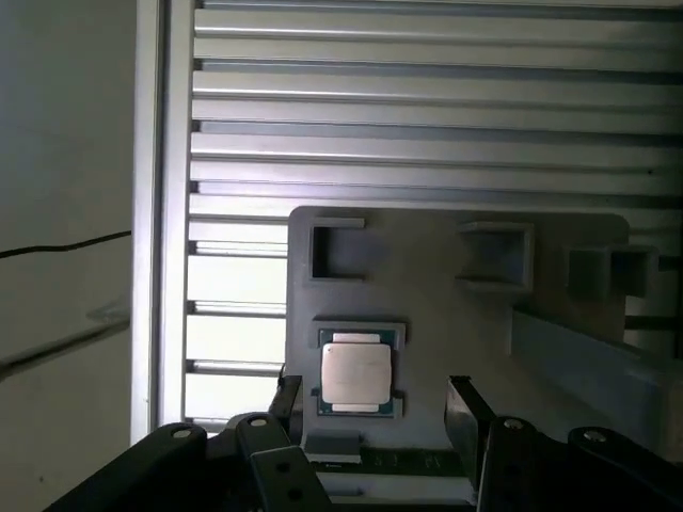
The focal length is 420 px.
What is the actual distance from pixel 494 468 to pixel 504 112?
23.9 cm

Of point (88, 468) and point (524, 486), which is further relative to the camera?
point (88, 468)

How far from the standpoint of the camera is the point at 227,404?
28.2 centimetres

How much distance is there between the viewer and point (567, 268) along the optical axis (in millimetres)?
267

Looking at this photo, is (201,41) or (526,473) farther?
(201,41)

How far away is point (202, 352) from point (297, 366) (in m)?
0.065

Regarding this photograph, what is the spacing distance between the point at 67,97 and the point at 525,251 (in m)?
1.305

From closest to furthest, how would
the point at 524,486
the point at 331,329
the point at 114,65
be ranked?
the point at 524,486, the point at 331,329, the point at 114,65

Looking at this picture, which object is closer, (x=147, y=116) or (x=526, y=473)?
(x=526, y=473)

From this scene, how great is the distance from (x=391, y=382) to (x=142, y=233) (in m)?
0.188

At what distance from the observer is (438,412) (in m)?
0.273

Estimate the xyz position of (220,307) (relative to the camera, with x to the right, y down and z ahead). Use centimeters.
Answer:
(-8.1, 3.1, 28.0)

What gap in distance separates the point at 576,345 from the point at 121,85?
127.4 centimetres

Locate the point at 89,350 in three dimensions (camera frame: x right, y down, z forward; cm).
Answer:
(-69.5, 24.5, 114.7)

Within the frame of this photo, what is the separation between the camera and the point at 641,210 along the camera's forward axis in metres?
0.271

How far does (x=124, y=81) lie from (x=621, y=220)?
48.59 inches

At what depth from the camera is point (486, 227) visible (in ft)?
0.759

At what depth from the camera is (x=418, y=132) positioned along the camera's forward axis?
0.273 metres

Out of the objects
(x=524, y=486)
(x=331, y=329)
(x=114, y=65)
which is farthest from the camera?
(x=114, y=65)

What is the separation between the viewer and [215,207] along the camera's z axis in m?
0.277

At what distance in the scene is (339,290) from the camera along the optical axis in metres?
0.270

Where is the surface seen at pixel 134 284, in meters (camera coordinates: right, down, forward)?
(-0.137, 0.015, 0.278)

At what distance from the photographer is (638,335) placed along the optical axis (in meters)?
0.275
